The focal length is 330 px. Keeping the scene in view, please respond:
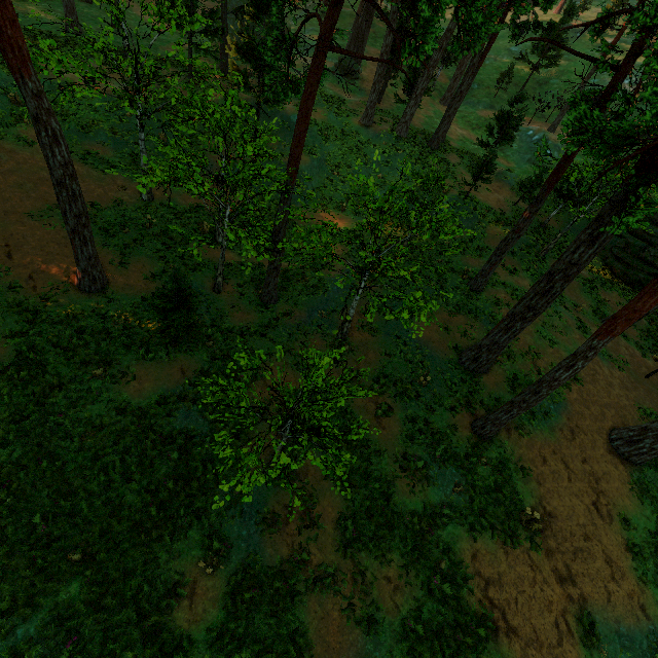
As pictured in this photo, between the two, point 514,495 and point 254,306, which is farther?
point 254,306

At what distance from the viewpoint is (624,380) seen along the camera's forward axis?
56.7 ft

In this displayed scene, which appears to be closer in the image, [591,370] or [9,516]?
[9,516]

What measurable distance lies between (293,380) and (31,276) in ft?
36.3

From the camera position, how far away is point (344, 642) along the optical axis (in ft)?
27.7

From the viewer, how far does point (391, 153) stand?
2695 centimetres

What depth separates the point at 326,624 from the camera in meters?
8.56

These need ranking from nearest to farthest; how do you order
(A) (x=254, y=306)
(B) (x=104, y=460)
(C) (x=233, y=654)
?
(C) (x=233, y=654) < (B) (x=104, y=460) < (A) (x=254, y=306)

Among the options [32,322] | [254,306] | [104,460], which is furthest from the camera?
[254,306]

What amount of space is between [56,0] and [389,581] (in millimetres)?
50089

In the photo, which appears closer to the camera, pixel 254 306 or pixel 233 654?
pixel 233 654

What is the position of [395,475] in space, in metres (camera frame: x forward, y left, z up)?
(11.51, -2.32, -5.12)

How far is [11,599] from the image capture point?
736 cm

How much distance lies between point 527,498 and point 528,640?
4.19m

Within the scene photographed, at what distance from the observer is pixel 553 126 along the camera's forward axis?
121ft

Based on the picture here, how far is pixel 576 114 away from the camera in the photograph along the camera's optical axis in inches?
302

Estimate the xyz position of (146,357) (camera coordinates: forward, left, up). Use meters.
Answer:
(11.91, 6.60, -1.02)

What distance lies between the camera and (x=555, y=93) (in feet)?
141

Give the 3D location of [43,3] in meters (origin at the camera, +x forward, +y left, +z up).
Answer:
(28.69, 24.88, 28.37)

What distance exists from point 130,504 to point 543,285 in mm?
14790

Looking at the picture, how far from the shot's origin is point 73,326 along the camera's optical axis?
12.1 m

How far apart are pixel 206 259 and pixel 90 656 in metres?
14.7

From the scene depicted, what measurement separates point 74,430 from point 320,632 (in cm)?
901
